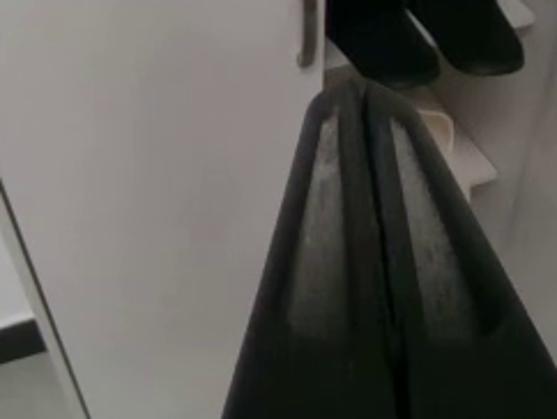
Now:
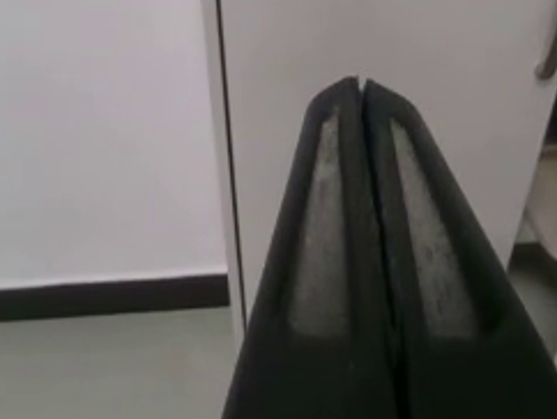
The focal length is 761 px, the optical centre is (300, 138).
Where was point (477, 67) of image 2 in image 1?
[239, 67]
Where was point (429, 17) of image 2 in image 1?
[176, 25]
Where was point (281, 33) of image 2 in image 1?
[23, 64]
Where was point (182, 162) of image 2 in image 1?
out of view
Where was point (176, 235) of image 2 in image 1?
out of view
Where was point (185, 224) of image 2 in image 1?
[3, 272]
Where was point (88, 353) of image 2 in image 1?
out of view
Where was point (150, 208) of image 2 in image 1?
out of view
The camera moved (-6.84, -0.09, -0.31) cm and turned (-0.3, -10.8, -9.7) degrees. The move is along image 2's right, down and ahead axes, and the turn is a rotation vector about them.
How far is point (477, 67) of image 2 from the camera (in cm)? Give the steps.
Match in image 1: (239, 67)
Lens distortion: small
With the camera's turn undone = (239, 67) rotated by (0.3, 10.8, 9.7) degrees = (396, 66)
Parallax in x = 396 - 477 = -81 px
Pixels from centre = 396 - 300 = 96 px
Depth = (focal length * move right - pixels from centre * move ahead) / parallax = (761 * (-6.84) - 96 * (-0.31)) / (-81) = (-5205.24 - (-29.76)) / (-81) = -5175.48 / (-81) = 63.9 cm
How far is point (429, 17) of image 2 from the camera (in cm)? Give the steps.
Match in image 1: (176, 25)
Lens distortion: small
With the camera's turn undone = (176, 25) rotated by (0.3, 10.8, 9.7) degrees = (341, 15)
Parallax in x = 341 - 429 = -88 px
Pixels from centre = 341 - 300 = 41 px
Depth = (focal length * move right - pixels from centre * move ahead) / parallax = (761 * (-6.84) - 41 * (-0.31)) / (-88) = (-5205.24 - (-12.71)) / (-88) = -5192.53 / (-88) = 59.0 cm
